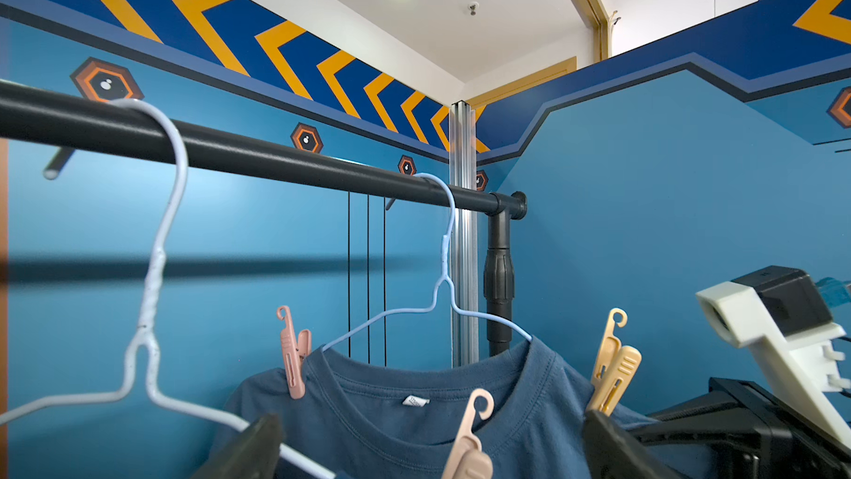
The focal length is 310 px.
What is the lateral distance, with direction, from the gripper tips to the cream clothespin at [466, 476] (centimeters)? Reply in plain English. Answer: From here, 1.3 cm to the right.
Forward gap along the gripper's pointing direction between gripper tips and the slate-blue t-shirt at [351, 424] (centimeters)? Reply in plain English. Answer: Roughly 10.2 cm ahead of the tips.
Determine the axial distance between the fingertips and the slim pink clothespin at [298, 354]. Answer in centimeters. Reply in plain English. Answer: About 14.9 cm, forward only.
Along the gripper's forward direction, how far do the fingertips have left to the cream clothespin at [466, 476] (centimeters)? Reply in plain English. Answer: About 1.3 cm, forward only.
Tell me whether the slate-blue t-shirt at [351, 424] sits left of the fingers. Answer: Yep
